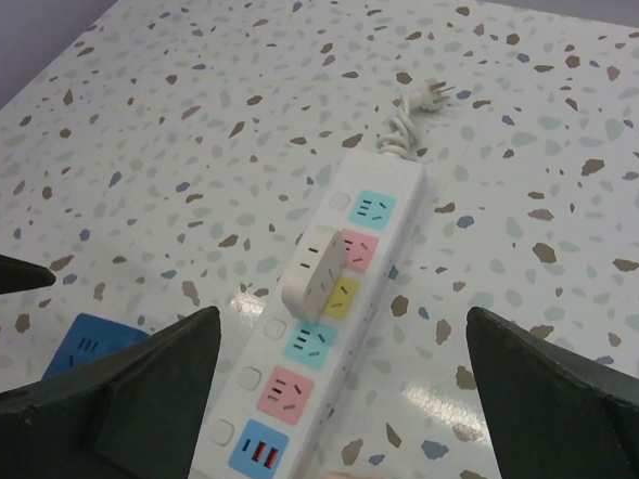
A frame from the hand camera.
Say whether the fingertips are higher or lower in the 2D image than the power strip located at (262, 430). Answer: The fingertips are higher in the 2D image.
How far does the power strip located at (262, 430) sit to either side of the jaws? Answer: Roughly 5.8 cm to the left for the power strip located at (262, 430).
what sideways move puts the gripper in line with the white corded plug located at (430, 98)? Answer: 8.5 cm to the right, more or less.
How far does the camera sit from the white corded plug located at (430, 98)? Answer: Estimated at 42.5 cm.
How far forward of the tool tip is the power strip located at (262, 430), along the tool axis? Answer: Approx. 2.1 cm.
